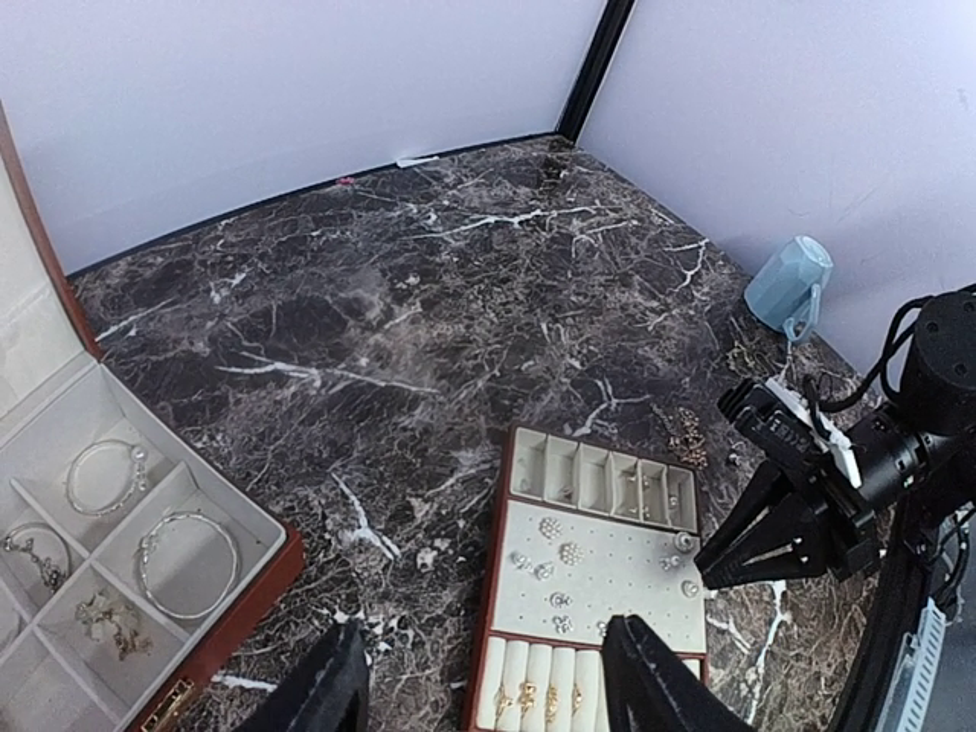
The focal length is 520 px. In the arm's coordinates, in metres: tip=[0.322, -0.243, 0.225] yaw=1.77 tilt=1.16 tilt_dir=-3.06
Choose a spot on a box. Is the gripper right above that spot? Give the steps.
Box: pixel (107, 648)
Spot straight below the gripper: (384, 710)
Gap right in the picture ≈ -0.163 m
Gap up in the picture ≈ 0.004 m
Picture right, in the arm's axes = (cos(yaw), sin(yaw)) = (cos(1.77), sin(1.77)) = (-0.198, 0.980)
Picture up, in the arm's axes = (-sin(yaw), cos(yaw)) = (-0.980, -0.198)
Move = gap right · picture right + gap up · picture up = -0.163 · (-0.198, 0.980) + 0.004 · (-0.980, -0.198) = (0.028, -0.161) m
Target = tip + move = (0.322, -0.243) + (0.028, -0.161) = (0.350, -0.404) m
Distance to move = √(0.028² + (-0.161)²) = 0.163 m
Lined up (within 0.02 m)? 0.163 ≥ 0.02, so no
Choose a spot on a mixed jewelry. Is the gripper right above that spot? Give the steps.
Mixed jewelry: pixel (52, 575)
Spot straight below the gripper: (384, 710)
Gap right in the picture ≈ -0.213 m
Gap up in the picture ≈ 0.037 m
Picture right, in the arm's axes = (cos(yaw), sin(yaw)) = (cos(1.77), sin(1.77)) = (-0.198, 0.980)
Picture up, in the arm's axes = (-sin(yaw), cos(yaw)) = (-0.980, -0.198)
Move = gap right · picture right + gap up · picture up = -0.213 · (-0.198, 0.980) + 0.037 · (-0.980, -0.198) = (0.006, -0.216) m
Target = tip + move = (0.322, -0.243) + (0.006, -0.216) = (0.328, -0.459) m
Distance to move = √(0.006² + (-0.216)²) = 0.216 m
Lined up (within 0.02 m)? 0.216 ≥ 0.02, so no
